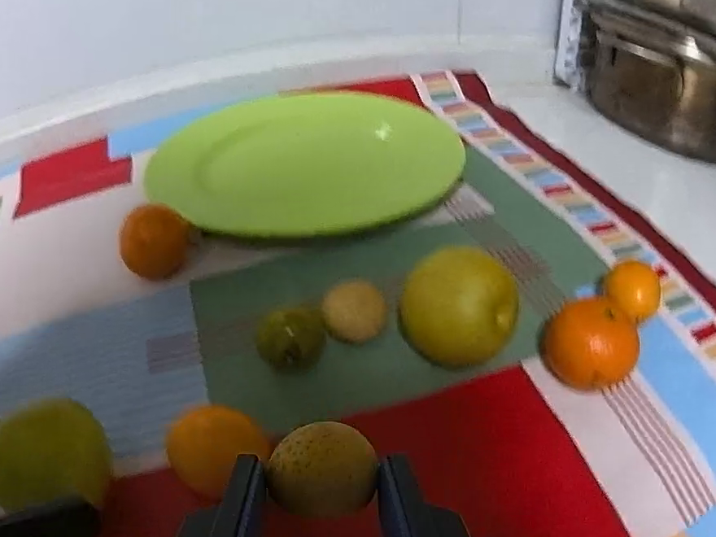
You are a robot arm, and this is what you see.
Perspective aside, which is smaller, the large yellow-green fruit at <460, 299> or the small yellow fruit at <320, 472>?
the small yellow fruit

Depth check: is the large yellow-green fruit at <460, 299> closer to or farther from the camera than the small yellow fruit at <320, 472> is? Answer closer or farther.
farther

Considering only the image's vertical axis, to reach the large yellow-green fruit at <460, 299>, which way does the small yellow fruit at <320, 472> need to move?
up

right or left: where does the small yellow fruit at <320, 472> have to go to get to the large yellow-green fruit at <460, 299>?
right

